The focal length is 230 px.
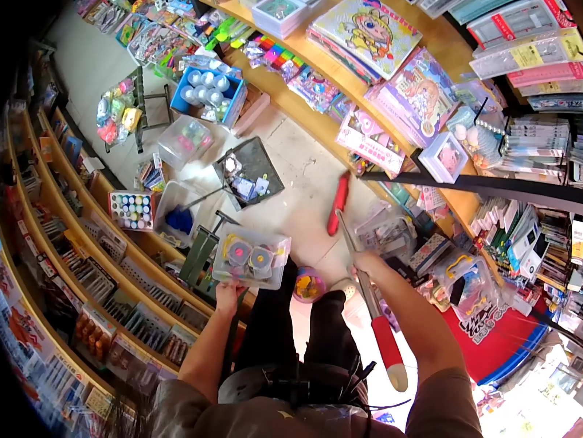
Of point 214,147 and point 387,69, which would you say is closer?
point 387,69

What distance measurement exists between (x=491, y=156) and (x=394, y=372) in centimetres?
51.6

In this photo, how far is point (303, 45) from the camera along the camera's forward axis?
1.394 ft

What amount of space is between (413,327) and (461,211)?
487mm

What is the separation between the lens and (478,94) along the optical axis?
0.983ft

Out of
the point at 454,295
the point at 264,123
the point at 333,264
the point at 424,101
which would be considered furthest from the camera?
the point at 333,264

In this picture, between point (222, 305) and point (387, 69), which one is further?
point (222, 305)

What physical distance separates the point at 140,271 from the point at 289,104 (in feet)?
3.251

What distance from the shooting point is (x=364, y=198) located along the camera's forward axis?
3.619ft

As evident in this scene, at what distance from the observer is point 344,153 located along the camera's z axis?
1016 millimetres

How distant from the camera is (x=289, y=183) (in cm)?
108.8

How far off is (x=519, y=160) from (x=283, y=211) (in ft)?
3.294

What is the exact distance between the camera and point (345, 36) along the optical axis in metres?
0.333

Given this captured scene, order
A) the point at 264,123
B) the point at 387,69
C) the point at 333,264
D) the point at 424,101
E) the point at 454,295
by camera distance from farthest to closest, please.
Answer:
the point at 333,264, the point at 264,123, the point at 454,295, the point at 424,101, the point at 387,69

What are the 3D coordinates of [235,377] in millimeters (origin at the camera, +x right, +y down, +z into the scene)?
(-141, 358, 409)

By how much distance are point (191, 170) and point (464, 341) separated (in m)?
1.742

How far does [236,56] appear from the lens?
858mm

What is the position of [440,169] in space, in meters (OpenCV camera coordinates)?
(0.338, -0.117, 0.425)

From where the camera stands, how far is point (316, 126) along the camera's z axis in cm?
98.2

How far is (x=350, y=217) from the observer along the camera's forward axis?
3.662 ft

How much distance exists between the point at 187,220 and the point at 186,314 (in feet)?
1.451

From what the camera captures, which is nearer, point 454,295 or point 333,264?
point 454,295

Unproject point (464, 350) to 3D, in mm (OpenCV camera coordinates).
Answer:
(927, 743, 800)
